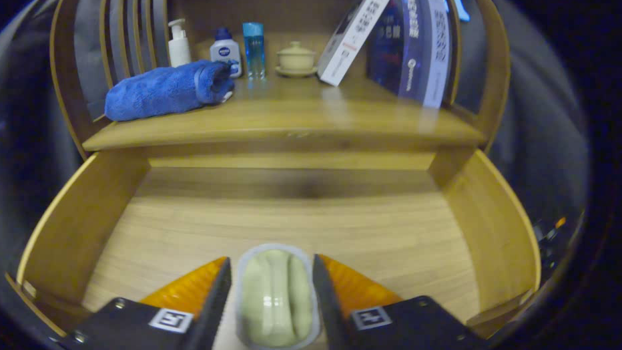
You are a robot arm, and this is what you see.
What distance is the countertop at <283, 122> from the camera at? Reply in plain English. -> It's roughly 206mm from the lens.
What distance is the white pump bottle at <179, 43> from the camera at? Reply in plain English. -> It's roughly 301mm from the lens.
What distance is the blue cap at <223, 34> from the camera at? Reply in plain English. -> It's roughly 325mm from the lens.
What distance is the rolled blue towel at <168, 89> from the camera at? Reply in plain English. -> It's roughly 193mm from the lens.
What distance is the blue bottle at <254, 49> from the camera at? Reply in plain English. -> It's roughly 347mm from the lens.
